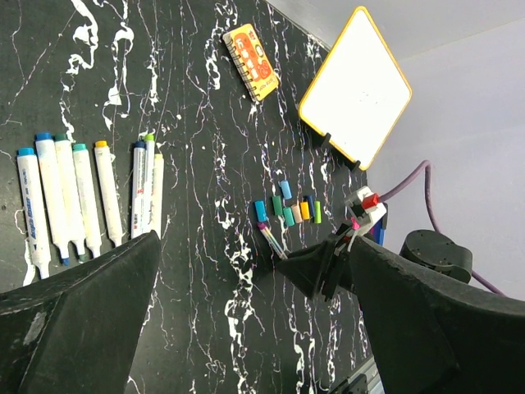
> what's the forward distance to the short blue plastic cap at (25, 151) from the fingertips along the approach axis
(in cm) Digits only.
10.9
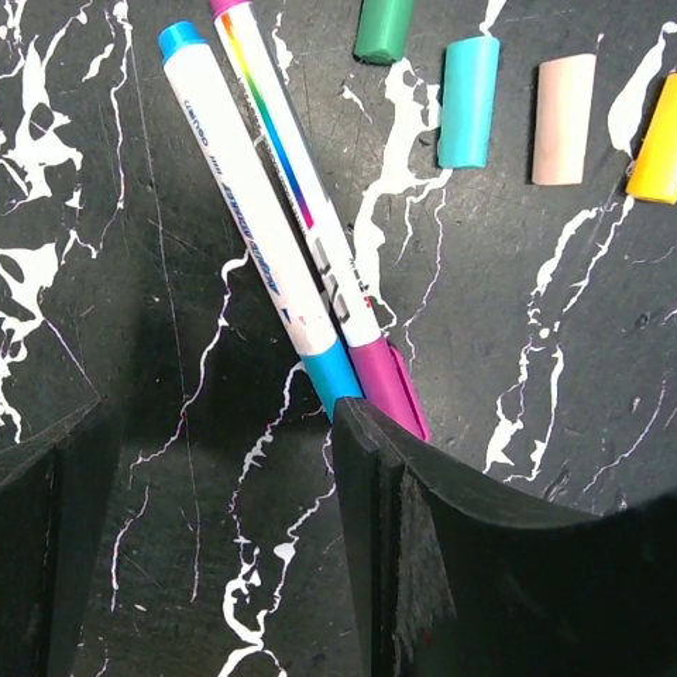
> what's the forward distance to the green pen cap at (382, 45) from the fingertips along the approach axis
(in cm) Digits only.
5.8
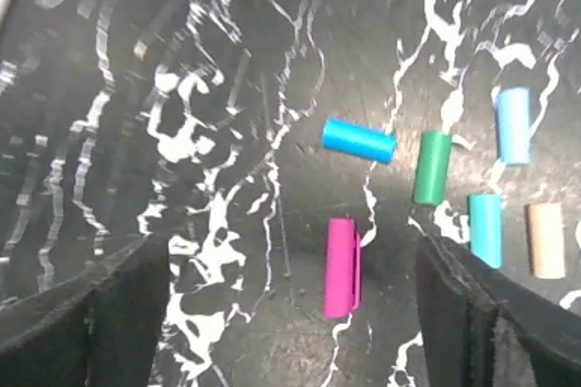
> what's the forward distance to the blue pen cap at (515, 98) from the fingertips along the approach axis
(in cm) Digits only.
9.4
